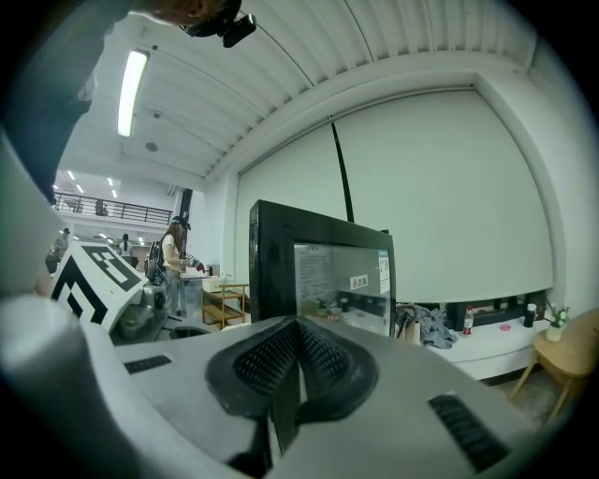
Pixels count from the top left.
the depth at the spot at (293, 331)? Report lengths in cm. 9.9cm
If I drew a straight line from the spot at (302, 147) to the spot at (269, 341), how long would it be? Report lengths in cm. 183.2cm
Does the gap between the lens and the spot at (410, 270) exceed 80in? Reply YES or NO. NO
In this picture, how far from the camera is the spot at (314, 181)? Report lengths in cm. 136.1cm
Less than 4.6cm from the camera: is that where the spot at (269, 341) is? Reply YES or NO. NO
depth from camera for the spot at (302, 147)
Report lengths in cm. 147.7cm
